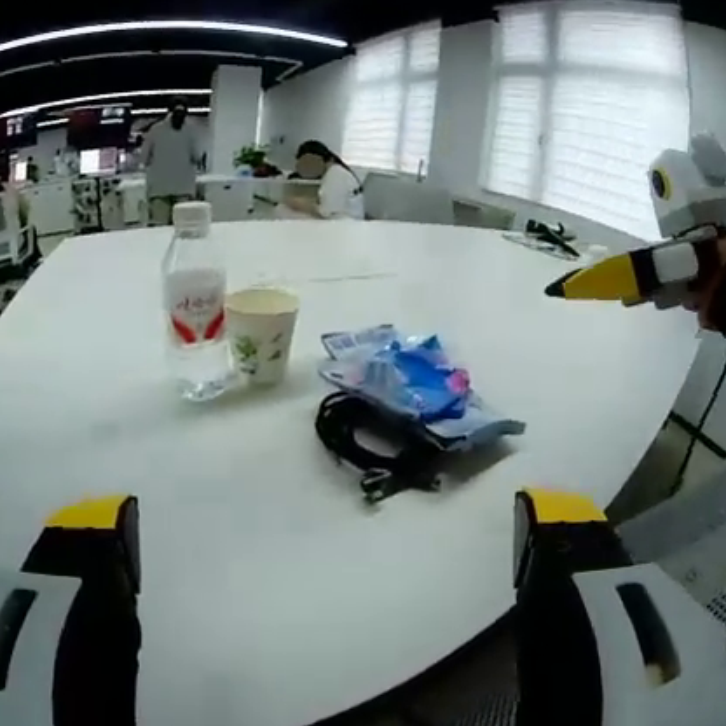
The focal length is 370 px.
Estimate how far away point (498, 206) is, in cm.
262.6
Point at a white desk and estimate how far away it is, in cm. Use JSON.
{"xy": [278, 513], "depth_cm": 23.5}
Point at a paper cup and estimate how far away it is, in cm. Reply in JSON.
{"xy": [264, 334], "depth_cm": 33.6}
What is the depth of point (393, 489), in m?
0.262
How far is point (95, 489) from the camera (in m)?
0.222
